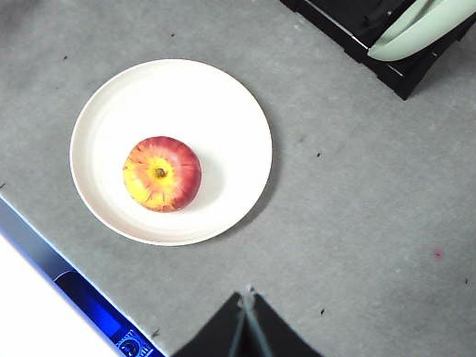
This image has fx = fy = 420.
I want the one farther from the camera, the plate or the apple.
the plate
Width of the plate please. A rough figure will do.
20 centimetres
